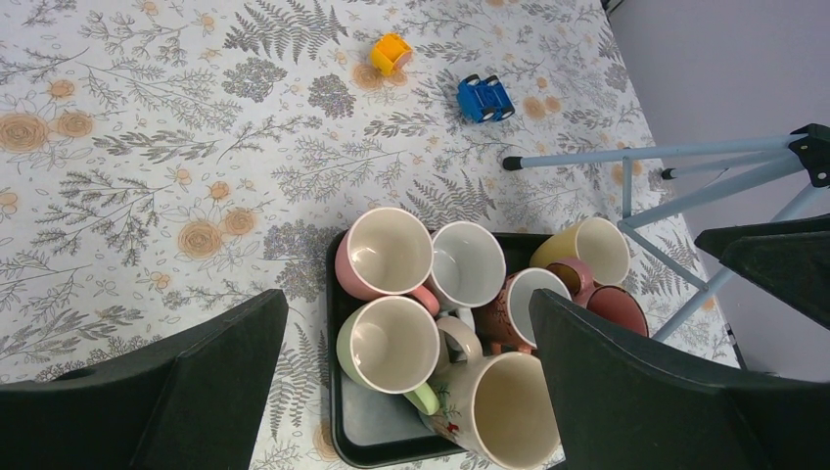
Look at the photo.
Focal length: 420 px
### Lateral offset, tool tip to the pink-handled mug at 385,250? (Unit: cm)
Left by 3.3 centimetres.

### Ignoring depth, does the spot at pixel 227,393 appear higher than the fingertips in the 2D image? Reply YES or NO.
NO.

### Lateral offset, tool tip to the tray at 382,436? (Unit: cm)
Left by 3.4 centimetres.

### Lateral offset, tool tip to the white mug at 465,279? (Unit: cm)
Right by 5.9 centimetres.

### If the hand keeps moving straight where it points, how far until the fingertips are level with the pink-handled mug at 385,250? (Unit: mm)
208 millimetres.

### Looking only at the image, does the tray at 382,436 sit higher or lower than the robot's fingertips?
Lower.

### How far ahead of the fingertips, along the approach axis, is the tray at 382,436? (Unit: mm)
41 millimetres.

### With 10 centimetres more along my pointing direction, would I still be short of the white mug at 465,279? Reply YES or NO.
YES.

